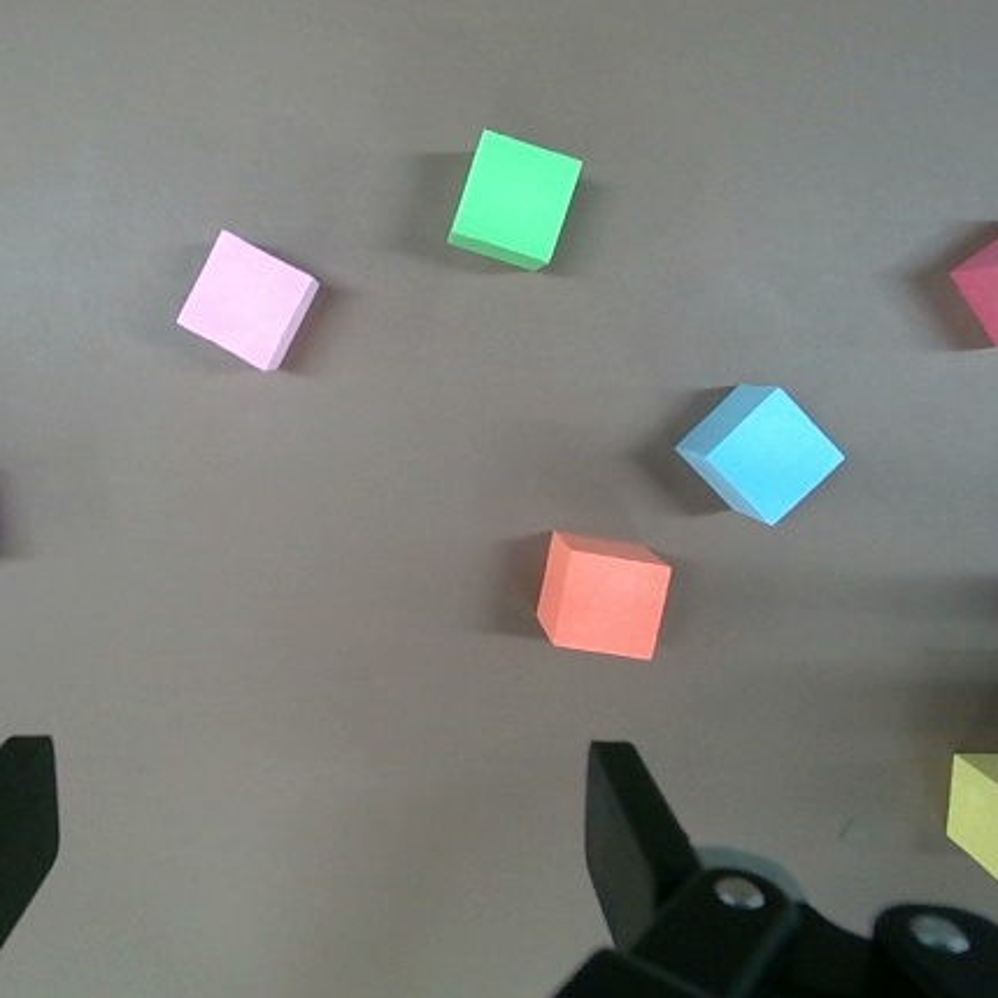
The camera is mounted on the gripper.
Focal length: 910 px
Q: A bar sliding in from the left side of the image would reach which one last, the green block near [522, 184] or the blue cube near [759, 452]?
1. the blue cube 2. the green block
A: 1
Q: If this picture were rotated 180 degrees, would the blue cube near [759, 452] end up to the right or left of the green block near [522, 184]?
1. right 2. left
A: 2
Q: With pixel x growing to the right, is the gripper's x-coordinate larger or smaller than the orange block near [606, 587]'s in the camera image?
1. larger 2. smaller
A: 2
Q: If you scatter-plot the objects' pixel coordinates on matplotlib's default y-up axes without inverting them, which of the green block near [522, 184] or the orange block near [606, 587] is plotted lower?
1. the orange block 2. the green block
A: 2
